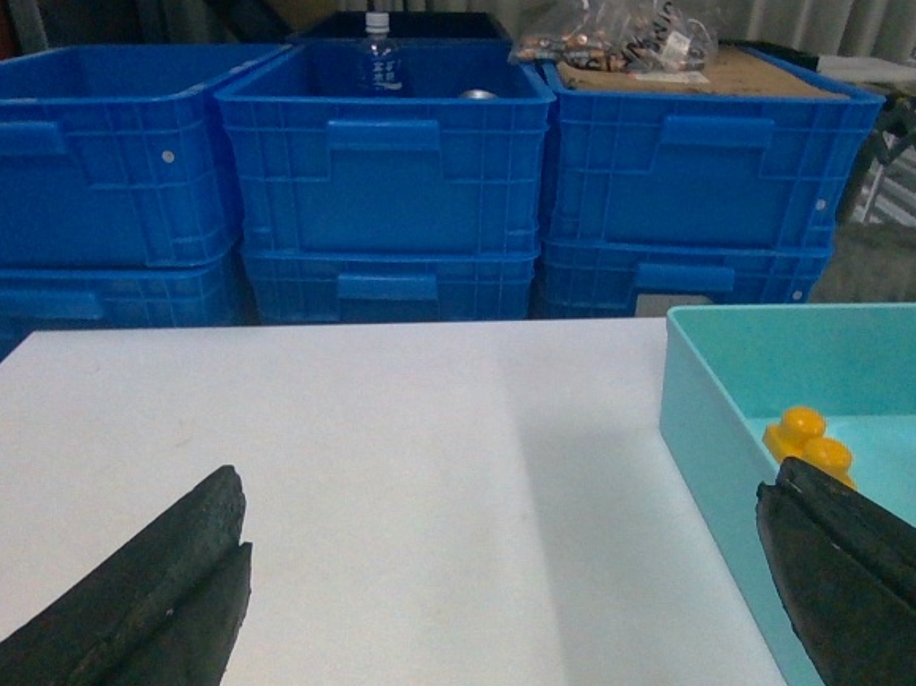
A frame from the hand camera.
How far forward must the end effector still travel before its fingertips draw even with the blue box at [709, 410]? Something like 23.3 cm.
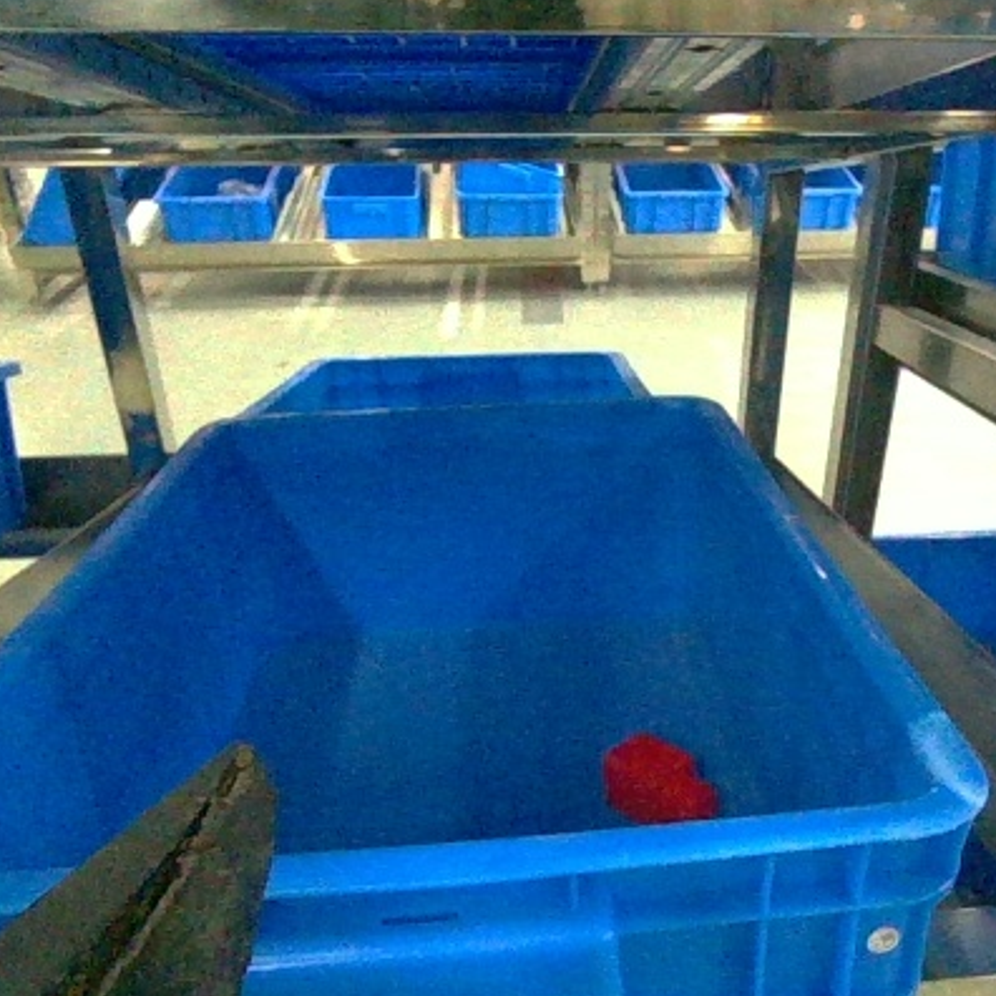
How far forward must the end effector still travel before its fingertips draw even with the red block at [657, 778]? Something like 31.1 cm.
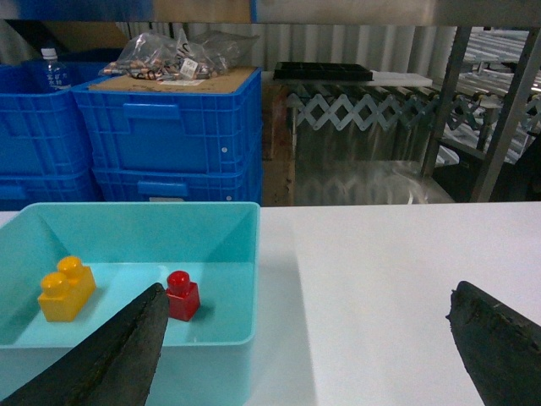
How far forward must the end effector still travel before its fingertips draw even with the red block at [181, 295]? Something like 21.2 cm.
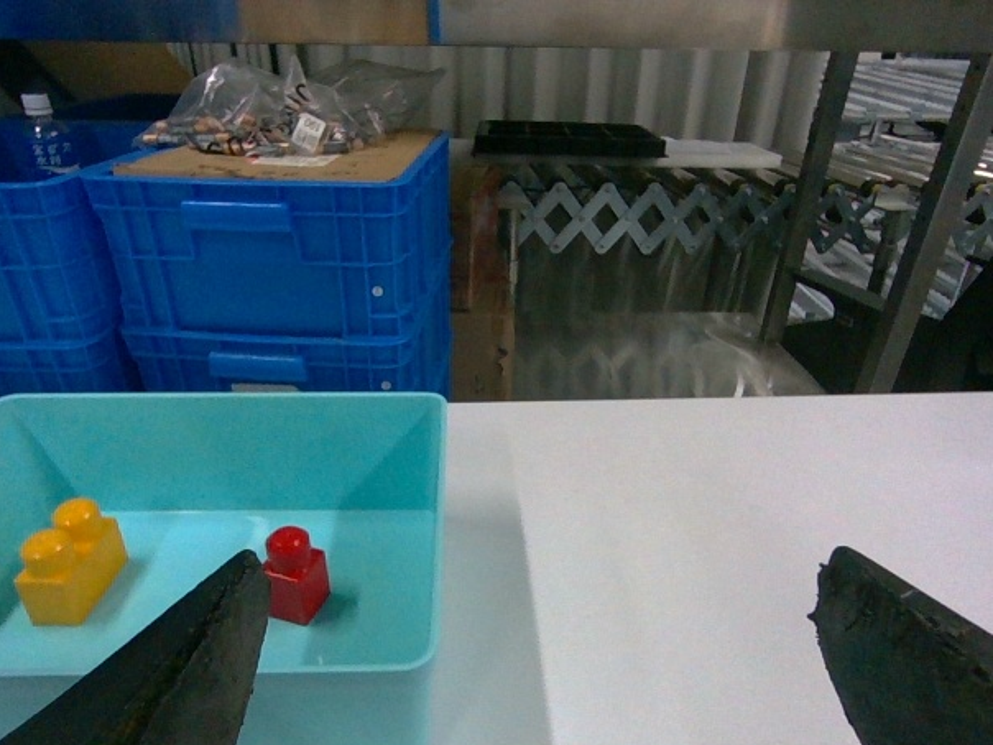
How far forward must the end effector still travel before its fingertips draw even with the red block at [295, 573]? Something like 21.3 cm.
